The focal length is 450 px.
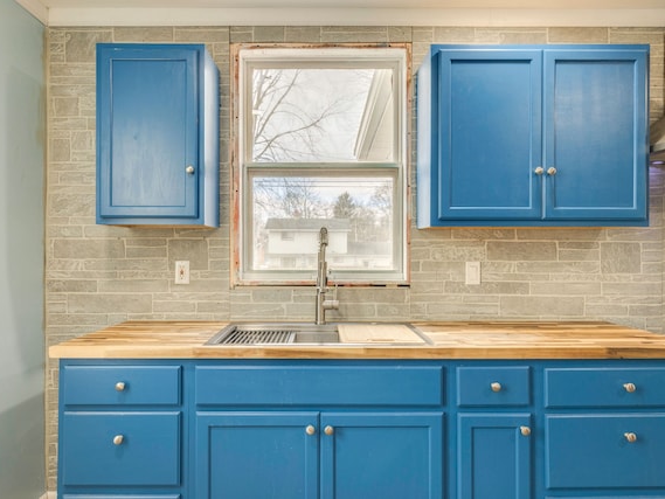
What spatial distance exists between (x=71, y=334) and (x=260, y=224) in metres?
1.14

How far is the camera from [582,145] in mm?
2023

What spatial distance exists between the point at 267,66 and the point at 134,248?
47.2 inches

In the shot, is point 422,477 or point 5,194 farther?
point 5,194

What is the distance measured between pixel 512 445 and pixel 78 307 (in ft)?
7.15

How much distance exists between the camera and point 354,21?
235 centimetres

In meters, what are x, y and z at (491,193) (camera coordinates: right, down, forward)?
(0.72, -0.26, 2.03)

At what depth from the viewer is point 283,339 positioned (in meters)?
2.15

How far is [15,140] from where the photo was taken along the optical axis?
2139mm

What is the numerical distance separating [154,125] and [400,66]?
50.6 inches

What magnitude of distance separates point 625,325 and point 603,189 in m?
0.81

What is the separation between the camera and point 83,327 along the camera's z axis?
2381mm

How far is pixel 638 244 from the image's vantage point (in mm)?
2352

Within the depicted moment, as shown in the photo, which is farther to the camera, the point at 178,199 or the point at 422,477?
the point at 178,199

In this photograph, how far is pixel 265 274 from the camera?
2.43 metres

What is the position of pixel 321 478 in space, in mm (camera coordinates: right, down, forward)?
(-40, 890, 1745)

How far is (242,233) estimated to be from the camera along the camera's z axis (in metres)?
2.40

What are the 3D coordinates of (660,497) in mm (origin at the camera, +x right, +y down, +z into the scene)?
(1289, 973, 1744)

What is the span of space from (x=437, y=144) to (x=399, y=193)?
1.37 ft

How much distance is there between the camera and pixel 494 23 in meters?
2.34

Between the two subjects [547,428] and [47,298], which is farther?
[47,298]
